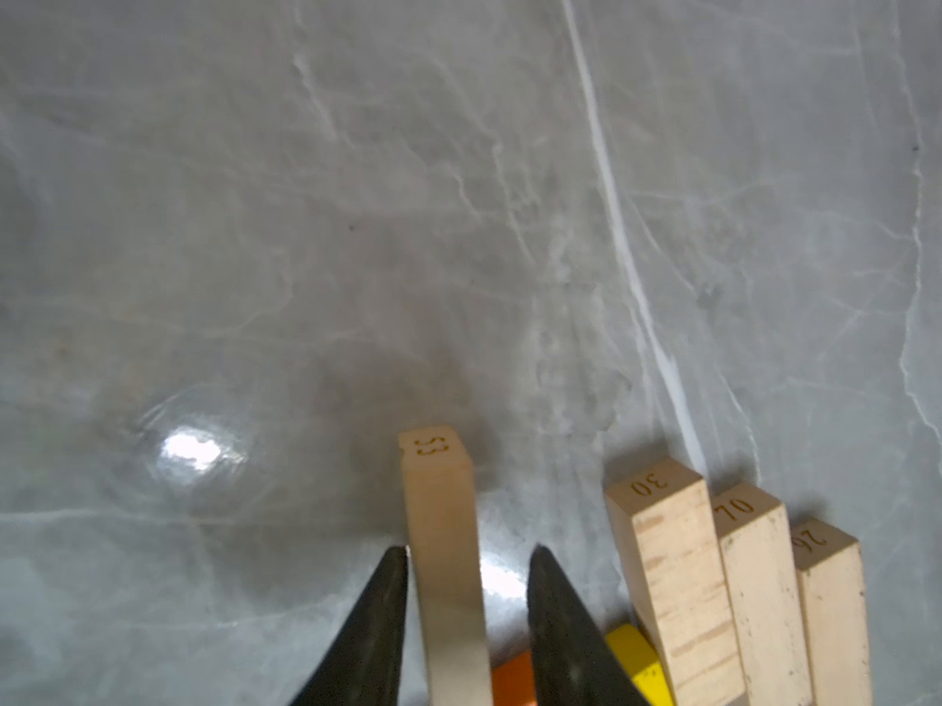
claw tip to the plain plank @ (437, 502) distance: 0.023 m
